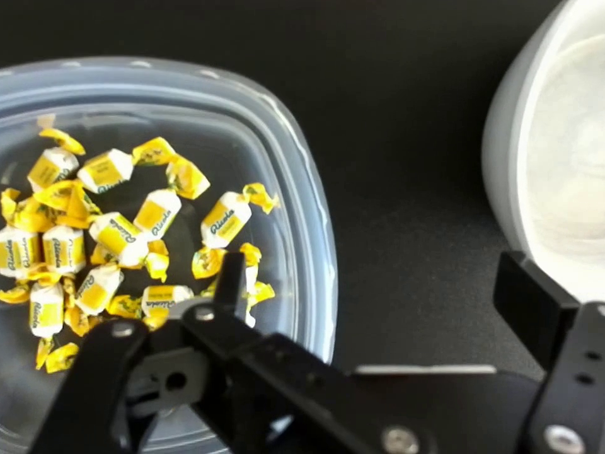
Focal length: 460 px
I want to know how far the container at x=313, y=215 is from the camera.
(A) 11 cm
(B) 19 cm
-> (B)
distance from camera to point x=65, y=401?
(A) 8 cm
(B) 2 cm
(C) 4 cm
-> (A)
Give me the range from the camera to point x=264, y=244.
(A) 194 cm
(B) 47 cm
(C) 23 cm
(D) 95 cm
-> (C)
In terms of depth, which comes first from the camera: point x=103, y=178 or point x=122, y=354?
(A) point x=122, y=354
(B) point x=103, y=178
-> (A)
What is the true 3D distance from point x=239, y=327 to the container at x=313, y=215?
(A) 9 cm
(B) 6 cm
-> (A)
